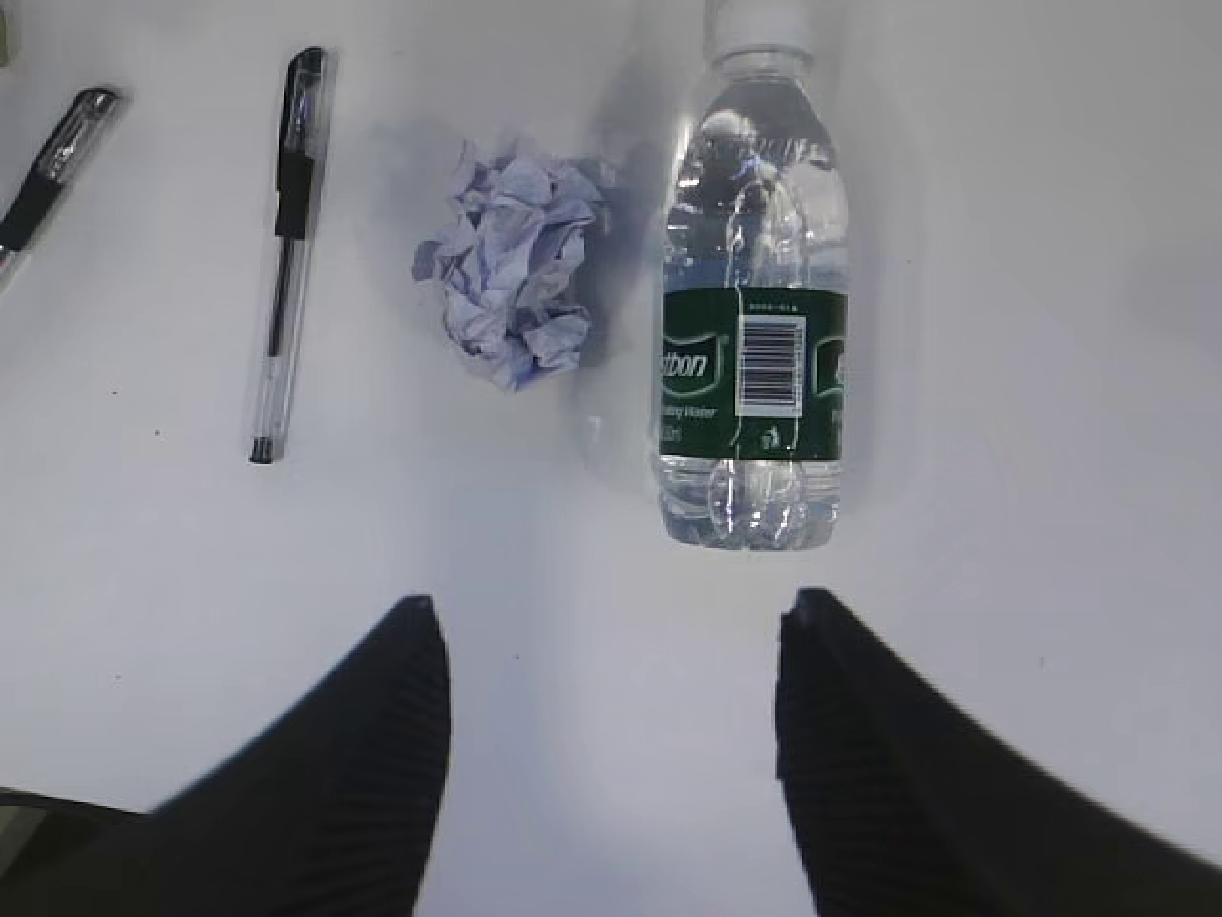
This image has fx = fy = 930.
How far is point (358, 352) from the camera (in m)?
0.351
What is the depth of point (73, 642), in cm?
35.9
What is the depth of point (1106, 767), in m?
0.349
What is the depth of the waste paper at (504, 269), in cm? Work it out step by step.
Physical span: about 7.5 cm
Edge pixels: (489, 381), (521, 149)
Span in pixels = sqrt((521 - 489)^2 + (381 - 149)^2) = 234 px
Distance from the camera = focal length * physical span / span in pixels = 930 * 7.5 / 234 = 29.8 cm
